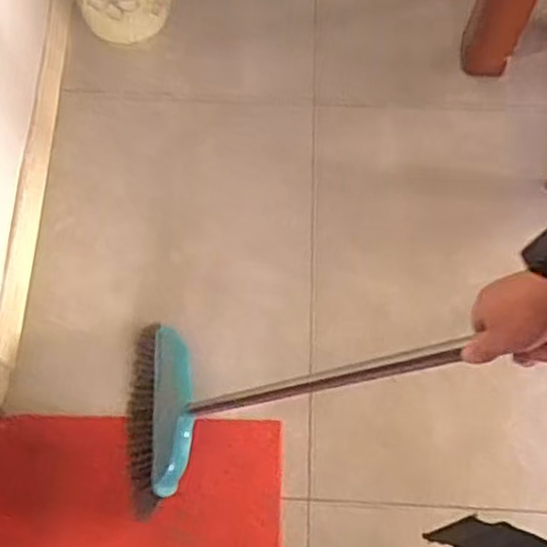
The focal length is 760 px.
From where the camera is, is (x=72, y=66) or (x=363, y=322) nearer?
(x=363, y=322)

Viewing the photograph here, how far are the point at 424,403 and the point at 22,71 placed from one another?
0.894 meters

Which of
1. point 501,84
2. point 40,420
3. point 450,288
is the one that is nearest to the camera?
point 40,420

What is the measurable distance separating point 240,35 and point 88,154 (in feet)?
1.357

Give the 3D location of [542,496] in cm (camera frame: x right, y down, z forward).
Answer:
(41.5, 34.6, 118.4)

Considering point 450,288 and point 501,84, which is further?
point 501,84

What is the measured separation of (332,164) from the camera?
1471 mm

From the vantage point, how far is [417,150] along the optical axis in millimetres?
1480

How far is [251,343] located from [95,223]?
1.191ft

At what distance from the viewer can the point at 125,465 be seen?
3.881 ft

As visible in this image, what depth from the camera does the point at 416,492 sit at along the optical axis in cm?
119.4

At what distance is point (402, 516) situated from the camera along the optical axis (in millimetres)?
1174

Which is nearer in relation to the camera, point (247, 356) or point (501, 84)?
point (247, 356)

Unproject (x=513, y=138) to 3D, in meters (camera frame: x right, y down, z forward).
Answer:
(0.463, -0.259, 1.509)

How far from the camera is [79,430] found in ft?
3.994

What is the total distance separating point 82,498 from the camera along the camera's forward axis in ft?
3.824

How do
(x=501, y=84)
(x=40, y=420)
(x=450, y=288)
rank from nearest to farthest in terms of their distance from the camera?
1. (x=40, y=420)
2. (x=450, y=288)
3. (x=501, y=84)

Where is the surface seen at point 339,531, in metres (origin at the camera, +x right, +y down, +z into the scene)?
(0.102, 0.400, 1.164)

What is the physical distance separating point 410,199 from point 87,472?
0.757 metres

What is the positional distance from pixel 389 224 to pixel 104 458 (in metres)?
0.658

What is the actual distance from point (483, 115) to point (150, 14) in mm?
683

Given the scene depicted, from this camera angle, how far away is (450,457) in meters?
1.209

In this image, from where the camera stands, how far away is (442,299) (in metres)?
1.335
